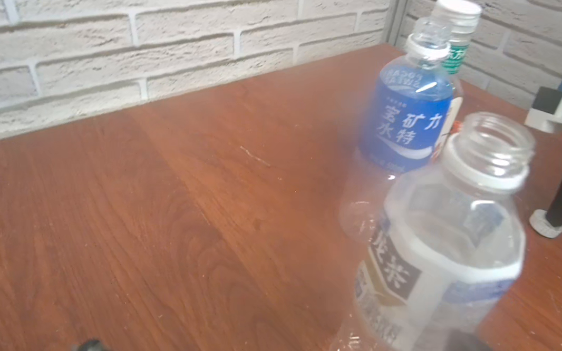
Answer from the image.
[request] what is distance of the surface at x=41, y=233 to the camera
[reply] 355 millimetres
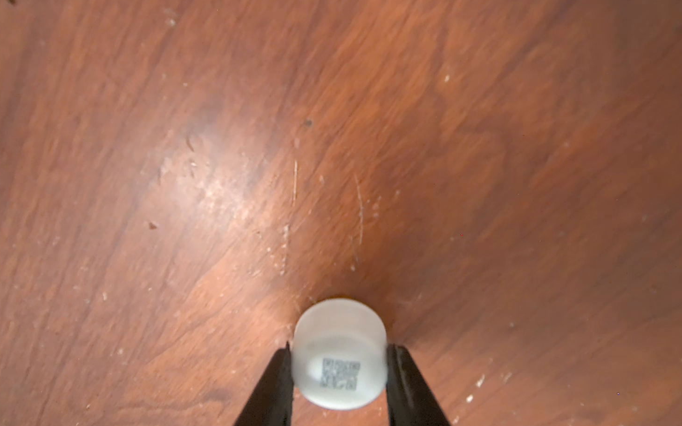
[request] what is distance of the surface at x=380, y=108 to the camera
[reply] 77 millimetres
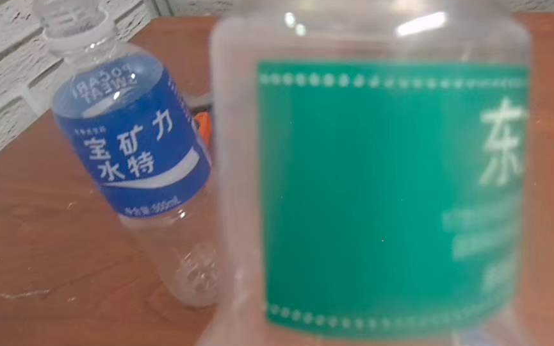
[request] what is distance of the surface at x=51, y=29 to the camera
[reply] 229 millimetres
